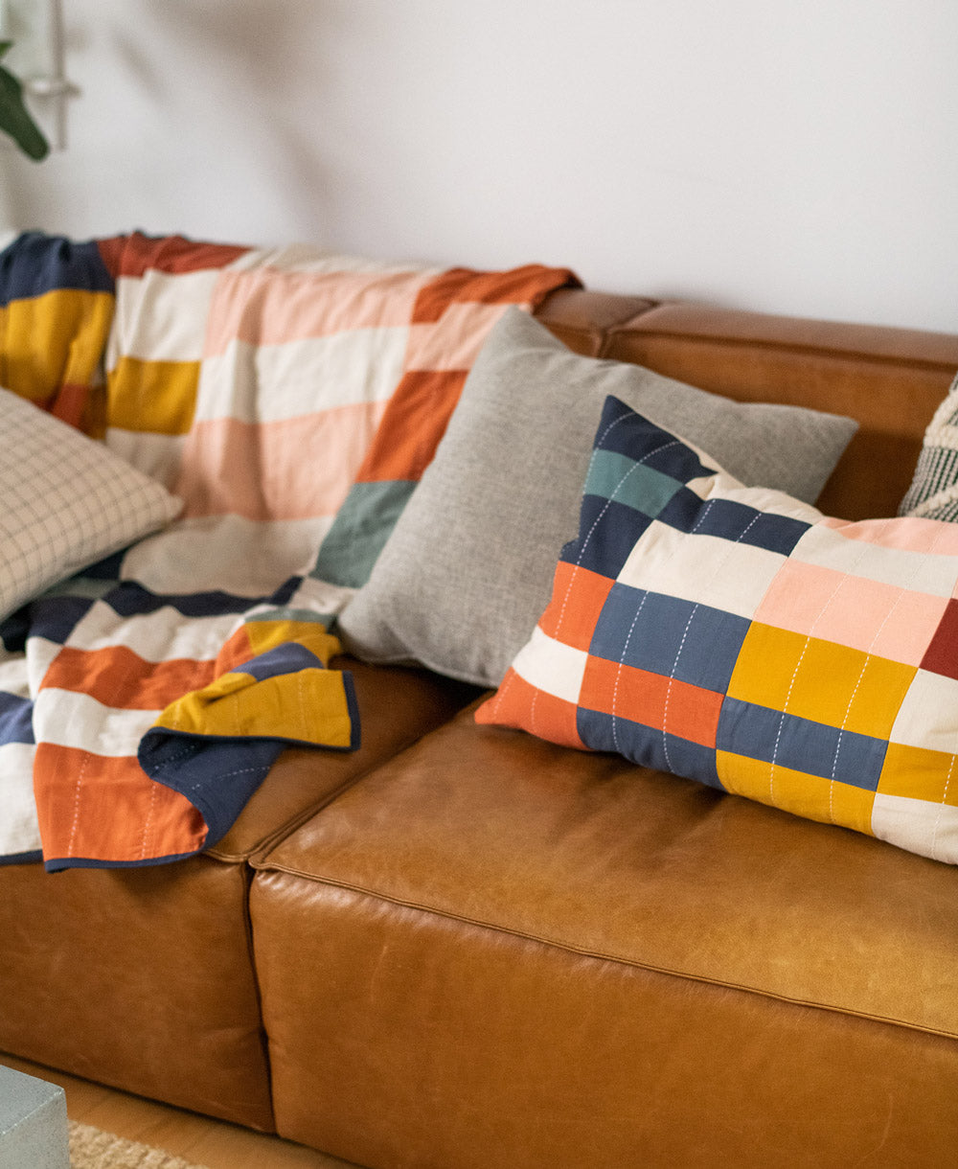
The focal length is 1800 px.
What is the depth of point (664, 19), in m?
2.06
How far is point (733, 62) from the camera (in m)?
2.03
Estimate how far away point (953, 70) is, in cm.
191.6
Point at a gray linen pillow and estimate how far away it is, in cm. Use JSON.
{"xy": [534, 494], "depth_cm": 171.6}
